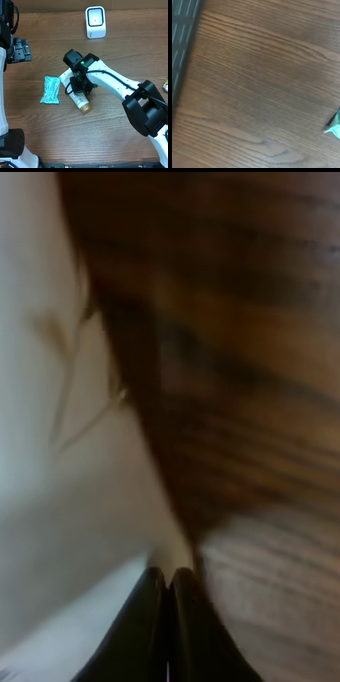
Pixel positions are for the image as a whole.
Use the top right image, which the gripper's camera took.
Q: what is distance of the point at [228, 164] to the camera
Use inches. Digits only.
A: 17.0
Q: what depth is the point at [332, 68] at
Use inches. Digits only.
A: 14.3
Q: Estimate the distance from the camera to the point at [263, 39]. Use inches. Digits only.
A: 15.1
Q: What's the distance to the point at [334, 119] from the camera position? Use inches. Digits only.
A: 14.7
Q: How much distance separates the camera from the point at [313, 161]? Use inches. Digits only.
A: 15.4
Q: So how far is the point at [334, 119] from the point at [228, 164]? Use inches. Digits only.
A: 7.3
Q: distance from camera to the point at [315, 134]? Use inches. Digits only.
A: 15.1
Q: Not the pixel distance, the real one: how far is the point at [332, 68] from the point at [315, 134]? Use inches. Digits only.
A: 3.9
